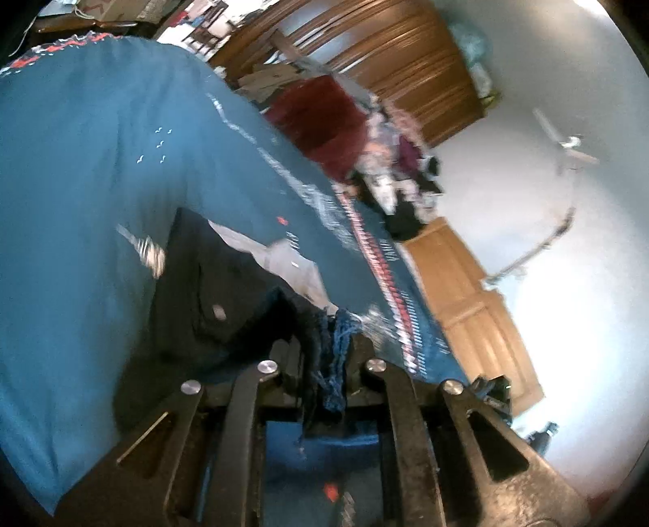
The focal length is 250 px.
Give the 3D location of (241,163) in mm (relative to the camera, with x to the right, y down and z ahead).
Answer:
(-192, -230, 554)

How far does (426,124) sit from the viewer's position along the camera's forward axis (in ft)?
6.11

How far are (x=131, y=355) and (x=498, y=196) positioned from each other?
197.9cm

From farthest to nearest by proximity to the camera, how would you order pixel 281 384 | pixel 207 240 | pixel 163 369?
1. pixel 207 240
2. pixel 163 369
3. pixel 281 384

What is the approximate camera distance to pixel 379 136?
153.5 centimetres

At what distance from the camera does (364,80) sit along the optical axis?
1531 millimetres

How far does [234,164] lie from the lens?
521 mm

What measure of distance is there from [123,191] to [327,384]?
12.43 inches

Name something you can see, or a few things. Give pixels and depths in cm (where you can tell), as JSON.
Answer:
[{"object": "red cloth", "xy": [325, 121], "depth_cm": 125.6}, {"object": "dark garment", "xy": [226, 300], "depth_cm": 28.4}, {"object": "teal blanket", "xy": [102, 161]}]

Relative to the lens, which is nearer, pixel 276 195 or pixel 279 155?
pixel 276 195

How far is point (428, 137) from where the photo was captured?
1961mm

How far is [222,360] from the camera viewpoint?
0.23 meters

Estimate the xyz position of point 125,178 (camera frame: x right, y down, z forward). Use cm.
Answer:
(-25.4, -10.5, 23.8)

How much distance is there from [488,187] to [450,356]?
1342 mm

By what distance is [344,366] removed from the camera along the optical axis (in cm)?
8.5

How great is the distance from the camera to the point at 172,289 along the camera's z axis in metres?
0.24

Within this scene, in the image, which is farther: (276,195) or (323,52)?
(323,52)

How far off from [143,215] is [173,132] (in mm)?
229
